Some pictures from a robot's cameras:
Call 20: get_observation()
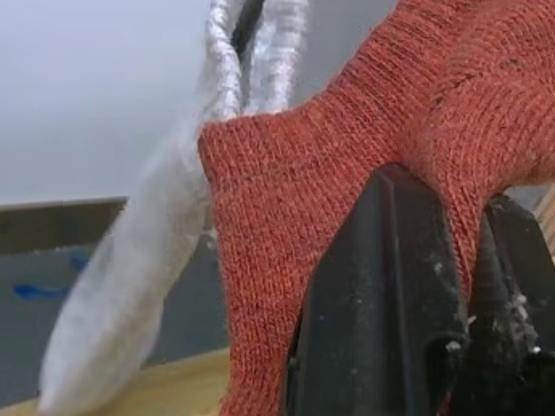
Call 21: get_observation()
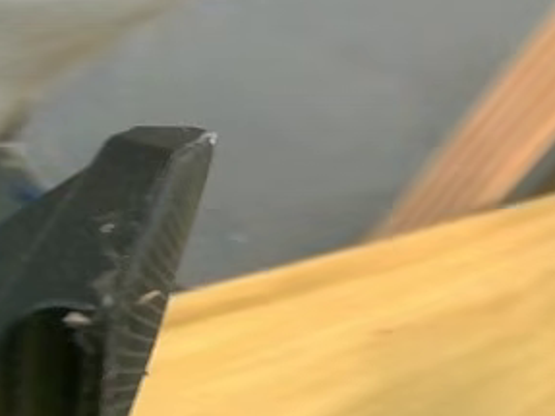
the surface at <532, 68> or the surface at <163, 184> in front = surface at <163, 184>
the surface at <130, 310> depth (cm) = 6.9
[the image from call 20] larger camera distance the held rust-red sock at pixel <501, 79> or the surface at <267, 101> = surface at <267, 101>
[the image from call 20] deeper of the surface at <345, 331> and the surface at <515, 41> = surface at <515, 41>
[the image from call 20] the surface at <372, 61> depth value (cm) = 11.4
